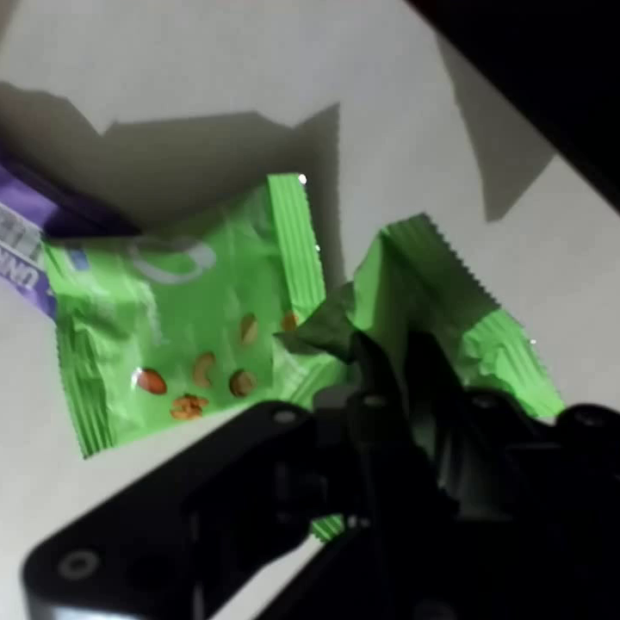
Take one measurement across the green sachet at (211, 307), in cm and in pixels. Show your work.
Actual span ≈ 9.6 cm
Opposite edges: (58, 342), (323, 283)
Span in pixels = sqrt((323 - 58)^2 + (342 - 283)^2) = 271 px
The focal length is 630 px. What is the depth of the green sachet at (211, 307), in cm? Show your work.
Depth = focal length * actual span / span in pixels = 630 * 9.6 / 271 = 22.3 cm
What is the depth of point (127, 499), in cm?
9.7
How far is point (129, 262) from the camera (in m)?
0.206
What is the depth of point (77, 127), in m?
0.217
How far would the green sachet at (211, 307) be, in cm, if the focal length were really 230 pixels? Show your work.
Depth = focal length * actual span / span in pixels = 230 * 9.6 / 271 = 8.1 cm
